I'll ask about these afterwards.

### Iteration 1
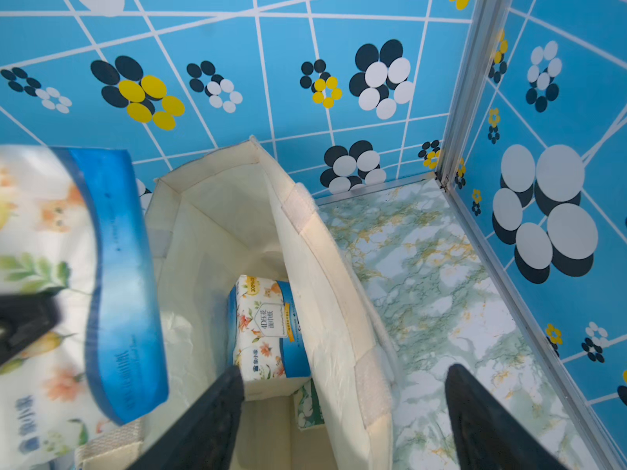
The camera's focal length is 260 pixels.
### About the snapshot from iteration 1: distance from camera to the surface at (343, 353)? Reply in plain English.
Maybe 20.4 cm.

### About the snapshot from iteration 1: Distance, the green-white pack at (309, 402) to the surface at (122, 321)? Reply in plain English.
My estimate is 25.9 cm.


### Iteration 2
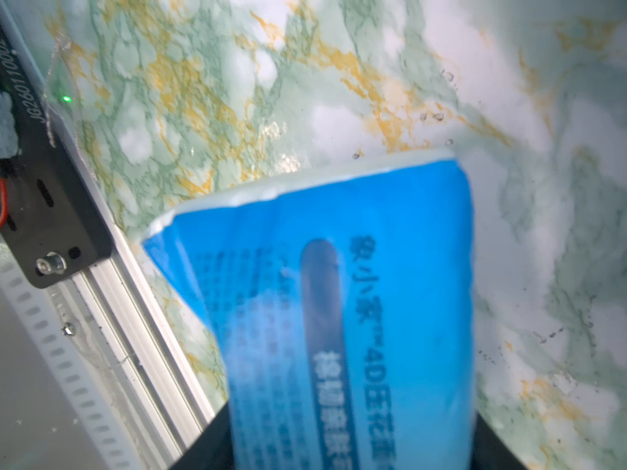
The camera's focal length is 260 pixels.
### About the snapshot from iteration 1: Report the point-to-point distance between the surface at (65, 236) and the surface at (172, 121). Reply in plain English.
Close to 41.6 cm.

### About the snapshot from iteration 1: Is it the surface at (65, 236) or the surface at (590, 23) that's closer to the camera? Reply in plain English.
The surface at (65, 236) is in front.

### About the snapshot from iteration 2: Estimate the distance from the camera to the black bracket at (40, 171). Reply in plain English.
It's about 15.8 cm away.

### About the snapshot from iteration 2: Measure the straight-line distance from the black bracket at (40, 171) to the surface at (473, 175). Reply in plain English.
Around 22.1 cm, point to point.

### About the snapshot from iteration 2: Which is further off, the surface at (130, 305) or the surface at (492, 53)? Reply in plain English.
Probably the surface at (130, 305).

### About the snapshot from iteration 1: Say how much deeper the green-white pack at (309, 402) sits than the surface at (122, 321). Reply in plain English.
Looks like 18.5 cm.

